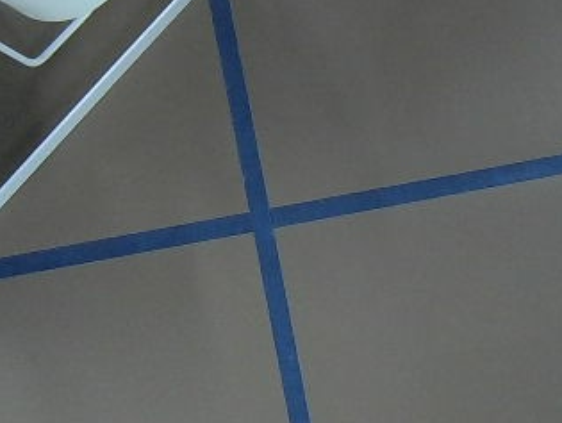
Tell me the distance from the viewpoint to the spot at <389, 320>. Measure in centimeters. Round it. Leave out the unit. 40
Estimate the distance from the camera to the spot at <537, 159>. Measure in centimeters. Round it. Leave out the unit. 41
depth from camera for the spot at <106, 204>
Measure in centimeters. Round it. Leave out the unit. 41
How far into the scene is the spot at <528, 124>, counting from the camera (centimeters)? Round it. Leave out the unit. 41
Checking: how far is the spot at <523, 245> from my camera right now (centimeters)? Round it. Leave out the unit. 40
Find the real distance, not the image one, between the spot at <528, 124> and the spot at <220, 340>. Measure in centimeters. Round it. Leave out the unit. 19
